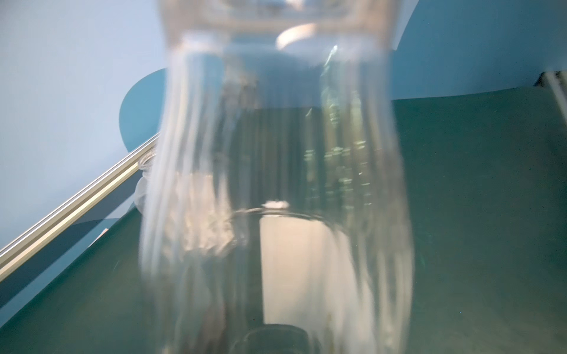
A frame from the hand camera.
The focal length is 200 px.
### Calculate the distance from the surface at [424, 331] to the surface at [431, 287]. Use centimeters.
The distance from the surface at [424, 331] to the surface at [431, 287] is 4.1 cm.

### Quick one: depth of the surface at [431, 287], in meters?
The surface at [431, 287] has a depth from the camera of 0.201 m.

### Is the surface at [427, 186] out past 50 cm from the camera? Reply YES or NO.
NO

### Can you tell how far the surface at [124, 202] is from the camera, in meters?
From the lens, the surface at [124, 202] is about 0.456 m away.

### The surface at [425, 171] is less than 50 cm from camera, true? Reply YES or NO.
YES

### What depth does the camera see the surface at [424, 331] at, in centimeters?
Relative to the camera, the surface at [424, 331] sits at a depth of 18.0 cm.

